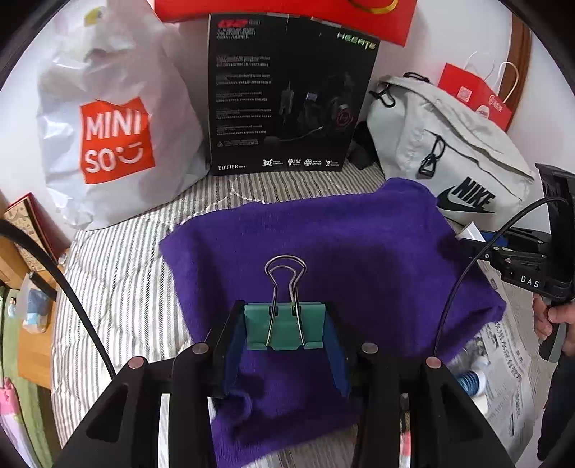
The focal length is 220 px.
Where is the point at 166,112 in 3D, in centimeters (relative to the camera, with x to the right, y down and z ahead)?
(-11.1, -12.9, 15.6)

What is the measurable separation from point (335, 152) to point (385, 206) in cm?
11.9

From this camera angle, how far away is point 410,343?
181 millimetres

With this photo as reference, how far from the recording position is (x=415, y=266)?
0.788ft

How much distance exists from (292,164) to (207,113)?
0.488ft

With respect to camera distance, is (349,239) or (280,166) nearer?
(349,239)

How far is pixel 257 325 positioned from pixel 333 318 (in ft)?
0.127

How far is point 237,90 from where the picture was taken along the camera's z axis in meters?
0.208

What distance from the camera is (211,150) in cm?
26.7

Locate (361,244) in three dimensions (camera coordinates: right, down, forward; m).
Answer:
(0.091, -0.007, 0.250)

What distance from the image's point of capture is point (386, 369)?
61 mm

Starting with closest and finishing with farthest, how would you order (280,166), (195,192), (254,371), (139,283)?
1. (254,371)
2. (139,283)
3. (195,192)
4. (280,166)

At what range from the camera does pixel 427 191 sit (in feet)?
0.899

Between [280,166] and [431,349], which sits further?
[280,166]

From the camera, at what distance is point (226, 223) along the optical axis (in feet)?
0.694

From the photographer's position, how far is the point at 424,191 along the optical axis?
0.275 m

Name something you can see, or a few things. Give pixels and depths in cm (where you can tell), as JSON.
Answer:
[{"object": "black box", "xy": [287, 97], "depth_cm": 22.8}, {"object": "purple towel", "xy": [359, 252], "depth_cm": 24.3}, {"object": "white bag", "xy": [107, 119]}, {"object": "bottle", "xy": [471, 374]}, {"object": "green clip", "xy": [284, 325], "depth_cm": 10.8}, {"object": "striped bed", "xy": [119, 274], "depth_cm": 19.6}]

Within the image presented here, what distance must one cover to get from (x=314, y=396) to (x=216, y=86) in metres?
0.328
